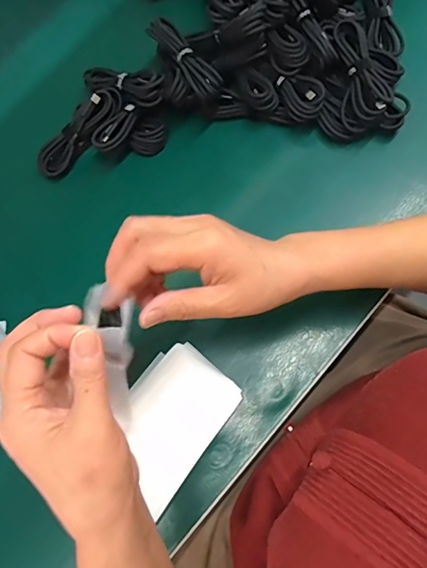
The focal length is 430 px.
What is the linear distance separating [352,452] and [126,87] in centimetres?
41.3

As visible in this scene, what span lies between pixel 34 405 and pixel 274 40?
1.349 feet

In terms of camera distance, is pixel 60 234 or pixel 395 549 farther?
pixel 60 234

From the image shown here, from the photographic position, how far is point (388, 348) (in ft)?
1.497

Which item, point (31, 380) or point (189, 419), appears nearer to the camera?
point (31, 380)

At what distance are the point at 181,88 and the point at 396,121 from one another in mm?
221

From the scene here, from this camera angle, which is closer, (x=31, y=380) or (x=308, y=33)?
(x=31, y=380)

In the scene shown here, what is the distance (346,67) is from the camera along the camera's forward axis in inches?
17.23

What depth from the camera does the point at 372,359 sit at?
1.472 ft

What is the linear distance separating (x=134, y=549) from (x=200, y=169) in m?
0.386

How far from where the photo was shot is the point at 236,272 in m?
0.270

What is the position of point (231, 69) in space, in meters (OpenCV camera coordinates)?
(0.019, -0.227, 0.461)

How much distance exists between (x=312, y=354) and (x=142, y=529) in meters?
0.214

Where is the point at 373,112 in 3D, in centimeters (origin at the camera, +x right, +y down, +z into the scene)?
(15.6, -16.8, 42.2)

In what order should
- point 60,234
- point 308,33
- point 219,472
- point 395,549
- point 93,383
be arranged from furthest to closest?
point 60,234, point 308,33, point 219,472, point 93,383, point 395,549

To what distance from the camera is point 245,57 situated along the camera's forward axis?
444 millimetres

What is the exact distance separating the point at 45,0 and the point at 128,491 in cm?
60.6

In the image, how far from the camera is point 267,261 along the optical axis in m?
0.282

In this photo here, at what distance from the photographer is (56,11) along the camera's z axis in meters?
0.559

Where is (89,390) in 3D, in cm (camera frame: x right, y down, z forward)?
(-6.8, 5.8, 23.3)

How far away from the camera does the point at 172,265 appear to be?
0.266 meters

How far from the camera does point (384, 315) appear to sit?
509 millimetres

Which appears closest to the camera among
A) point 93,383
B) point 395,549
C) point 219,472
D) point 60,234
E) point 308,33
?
point 395,549
